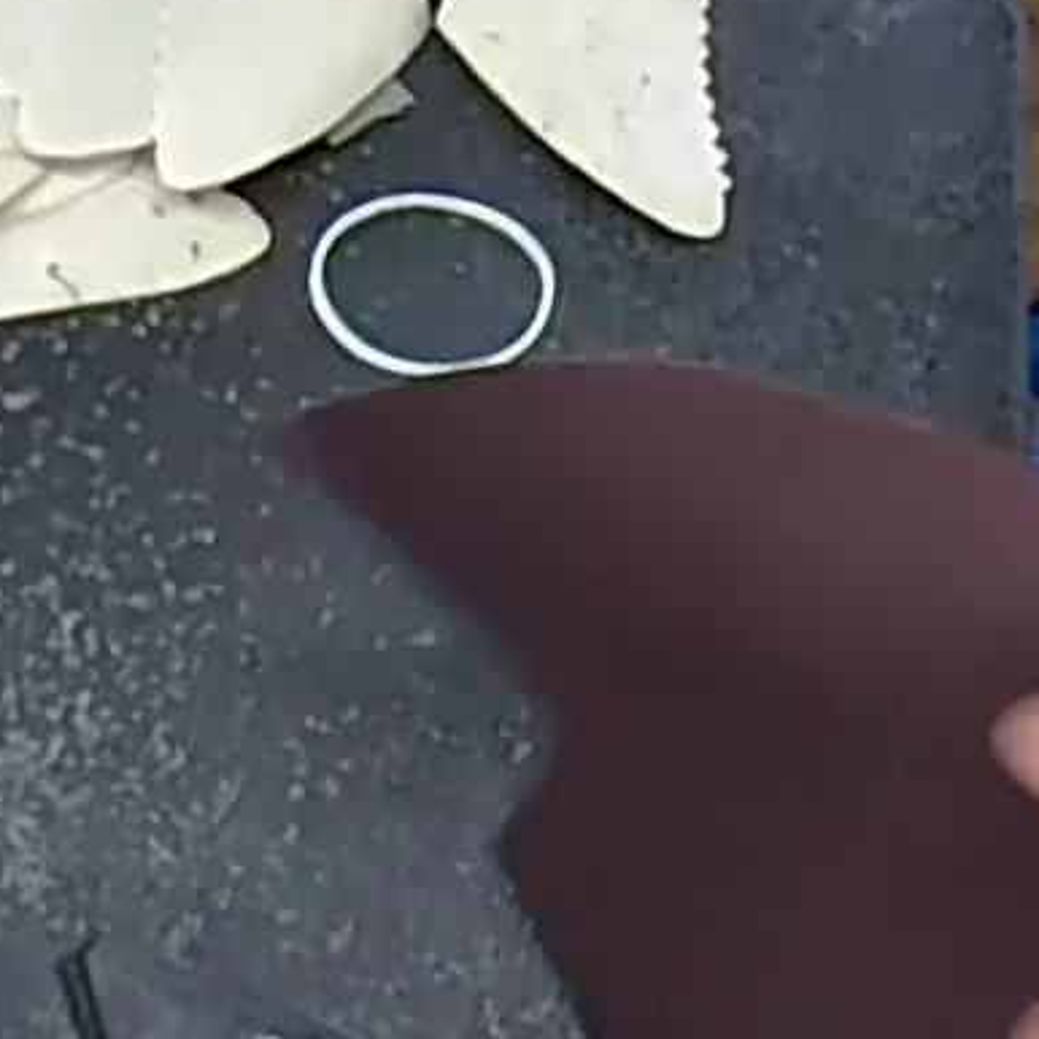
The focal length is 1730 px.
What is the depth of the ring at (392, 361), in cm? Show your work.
Edges: (304, 284), (559, 284)
True size ≈ 5.3 cm
Size in the image = 559 − 304 = 255 px
Depth = focal length × true size ÷ size in the image = 1730 × 5.3 ÷ 255 = 36.0 cm
